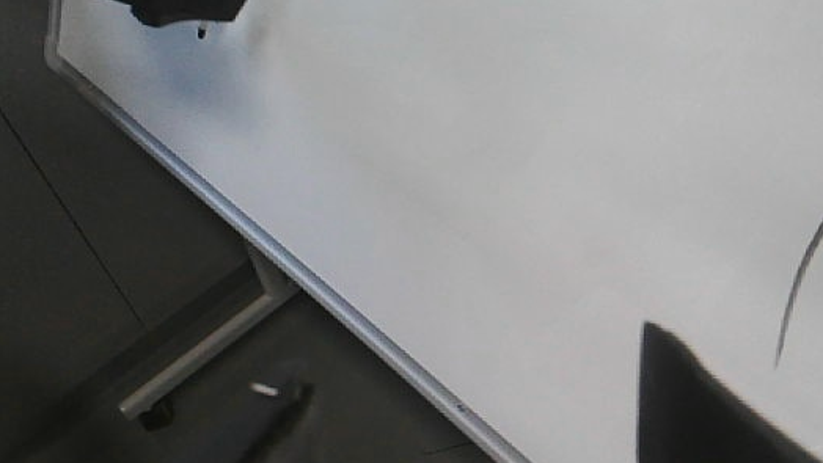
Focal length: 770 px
<question>What's the approach distance from the fingertips to the rail seen at <363, 322>? Round it.</question>
<answer>In the gripper's forward direction, the gap from the tips to the rail seen at <363, 322> measures 39 cm.</answer>
<question>I need to line up with the rail seen at <363, 322>. How far sideways? Round it.</question>
<answer>The arm's lateral step to align the jaws with the rail seen at <363, 322> is 8 cm left.</answer>
